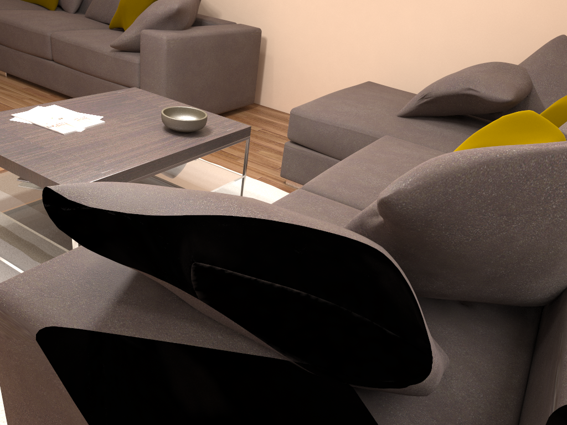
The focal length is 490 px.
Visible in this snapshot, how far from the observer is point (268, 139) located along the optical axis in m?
4.10

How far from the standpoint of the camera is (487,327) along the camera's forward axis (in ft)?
4.41

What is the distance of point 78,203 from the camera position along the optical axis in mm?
946

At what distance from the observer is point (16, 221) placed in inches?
79.9

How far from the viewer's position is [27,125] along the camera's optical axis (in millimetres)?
2181

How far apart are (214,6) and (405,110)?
2731 millimetres

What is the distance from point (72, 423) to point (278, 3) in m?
4.27

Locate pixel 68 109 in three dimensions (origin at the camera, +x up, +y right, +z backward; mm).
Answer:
(514, -1071, -2444)

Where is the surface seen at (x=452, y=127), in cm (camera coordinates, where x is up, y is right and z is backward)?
(51, 102, -297)

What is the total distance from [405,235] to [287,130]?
11.3 feet

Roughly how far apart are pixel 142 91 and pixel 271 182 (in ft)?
3.32

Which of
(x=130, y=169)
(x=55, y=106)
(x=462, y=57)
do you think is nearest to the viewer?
(x=130, y=169)

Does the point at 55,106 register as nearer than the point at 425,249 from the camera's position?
No

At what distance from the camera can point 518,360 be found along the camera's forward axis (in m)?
1.26

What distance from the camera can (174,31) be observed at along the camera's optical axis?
12.1 ft

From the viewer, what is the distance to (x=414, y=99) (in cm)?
297

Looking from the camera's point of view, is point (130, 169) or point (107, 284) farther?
point (130, 169)

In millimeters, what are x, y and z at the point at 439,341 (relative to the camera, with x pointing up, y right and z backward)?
(-327, 397, -1247)

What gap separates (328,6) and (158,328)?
3954mm

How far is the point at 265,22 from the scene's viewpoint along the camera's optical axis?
182 inches

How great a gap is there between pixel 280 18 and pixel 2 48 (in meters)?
2.56

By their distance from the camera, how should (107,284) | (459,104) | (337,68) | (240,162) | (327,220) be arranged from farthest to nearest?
1. (337,68)
2. (240,162)
3. (459,104)
4. (327,220)
5. (107,284)

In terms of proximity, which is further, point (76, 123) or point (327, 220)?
point (76, 123)
